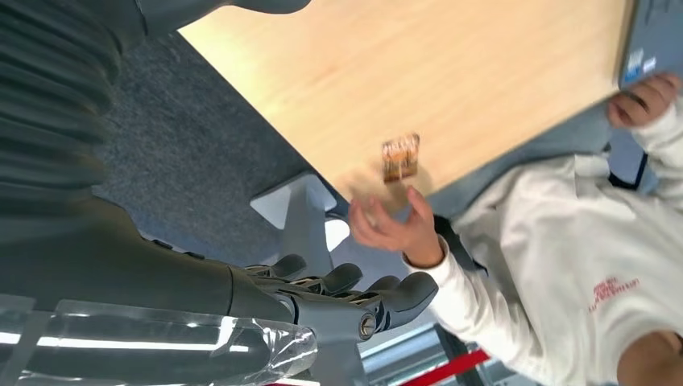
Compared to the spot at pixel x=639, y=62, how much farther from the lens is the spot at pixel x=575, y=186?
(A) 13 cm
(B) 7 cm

A

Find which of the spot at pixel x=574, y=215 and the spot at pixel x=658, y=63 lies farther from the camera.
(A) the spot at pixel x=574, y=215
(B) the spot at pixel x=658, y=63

A

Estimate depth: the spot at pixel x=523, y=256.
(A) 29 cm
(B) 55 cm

B

